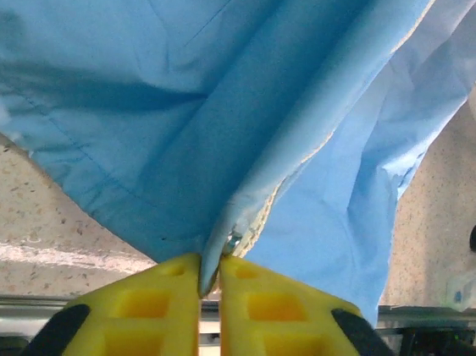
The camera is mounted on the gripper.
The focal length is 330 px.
Is the fabric at pixel (172, 81) left or right of the gripper, and by how much (inches)? -> Something like 0.8 inches left.
How far vertically does the fabric at pixel (172, 81) sit from the gripper's forward line, in the gripper's own frame (inches)? -> Nudge it 1.0 inches up.
Distance the end effector must still advance to come level with the fabric at pixel (172, 81) (inches)? -> It's 4.5 inches.
